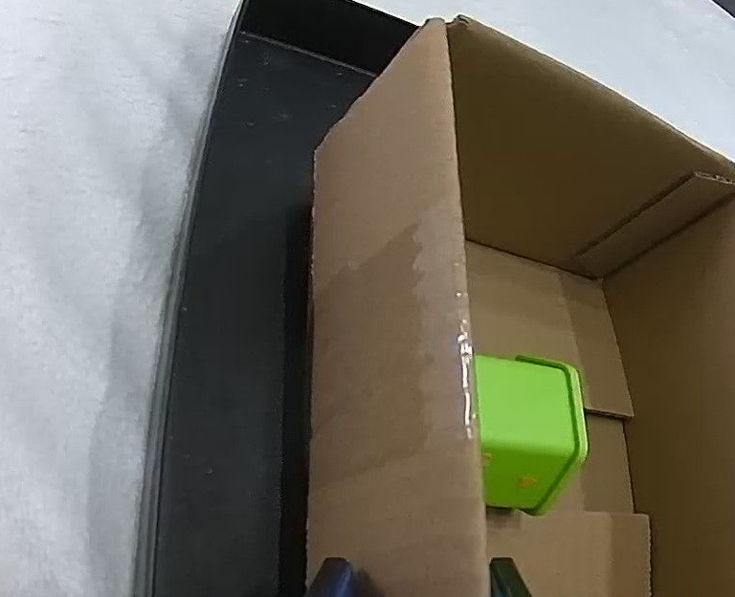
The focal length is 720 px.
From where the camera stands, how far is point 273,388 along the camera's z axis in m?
0.237

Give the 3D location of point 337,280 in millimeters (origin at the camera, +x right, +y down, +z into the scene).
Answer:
(-8, -5, 195)

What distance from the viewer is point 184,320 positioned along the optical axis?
0.233 m

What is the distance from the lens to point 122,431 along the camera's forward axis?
209 millimetres

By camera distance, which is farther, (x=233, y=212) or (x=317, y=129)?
(x=317, y=129)

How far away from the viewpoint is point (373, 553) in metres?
0.149

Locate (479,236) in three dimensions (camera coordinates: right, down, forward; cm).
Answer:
(4.5, -2.5, 28.6)

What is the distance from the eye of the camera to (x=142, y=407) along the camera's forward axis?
21.5cm

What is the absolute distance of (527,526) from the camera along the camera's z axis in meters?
0.230

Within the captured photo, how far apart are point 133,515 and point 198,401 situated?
0.042 metres

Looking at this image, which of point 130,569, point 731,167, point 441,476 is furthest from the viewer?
point 731,167

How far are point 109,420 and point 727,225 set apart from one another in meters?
0.235

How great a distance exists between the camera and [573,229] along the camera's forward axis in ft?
0.920

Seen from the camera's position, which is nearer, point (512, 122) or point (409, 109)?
point (409, 109)

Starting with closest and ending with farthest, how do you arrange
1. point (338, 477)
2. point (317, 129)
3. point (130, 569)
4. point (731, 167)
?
point (338, 477) < point (130, 569) < point (731, 167) < point (317, 129)

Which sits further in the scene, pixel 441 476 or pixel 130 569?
pixel 130 569

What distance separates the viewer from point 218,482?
0.214m

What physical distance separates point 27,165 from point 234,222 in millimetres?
81

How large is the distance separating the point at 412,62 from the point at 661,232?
144 millimetres

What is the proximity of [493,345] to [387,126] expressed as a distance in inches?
4.21

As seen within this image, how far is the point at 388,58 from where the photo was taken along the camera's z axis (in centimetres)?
32.6

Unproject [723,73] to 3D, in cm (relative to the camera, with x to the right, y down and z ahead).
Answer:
(31.1, -21.4, 56.8)

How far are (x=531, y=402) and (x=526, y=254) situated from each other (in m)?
0.098
